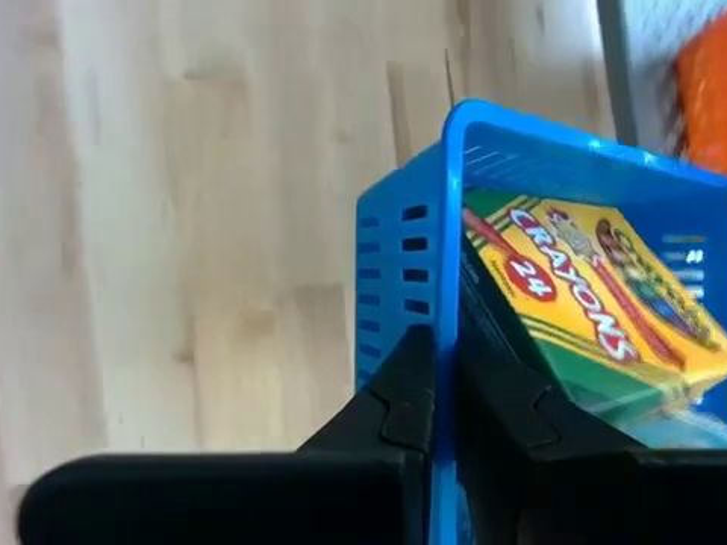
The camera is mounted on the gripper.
Q: How far does pixel (249, 164) sit from pixel (126, 264) (m)?
A: about 0.085 m
Q: Pixel (435, 180) closer than pixel (126, 264)?
A: yes
Q: dist pixel (439, 74) to pixel (505, 324) (m)?
A: about 0.254 m
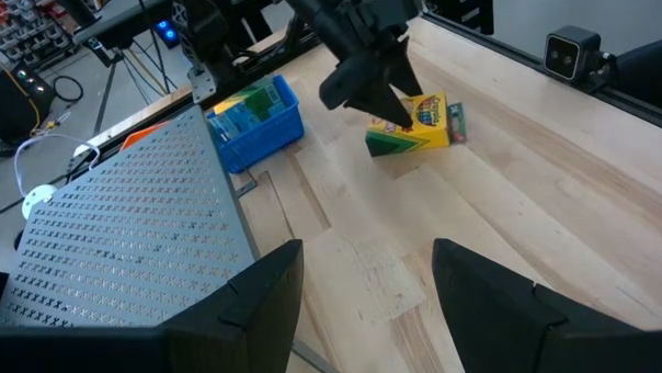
Q: How far does pixel (46, 78) sit from pixel (96, 149) (m)?
A: about 5.355 m
Q: Pixel (293, 162) closer than pixel (614, 76)?
A: no
Q: dist pixel (356, 140) to pixel (293, 162) (m)?
A: about 0.094 m
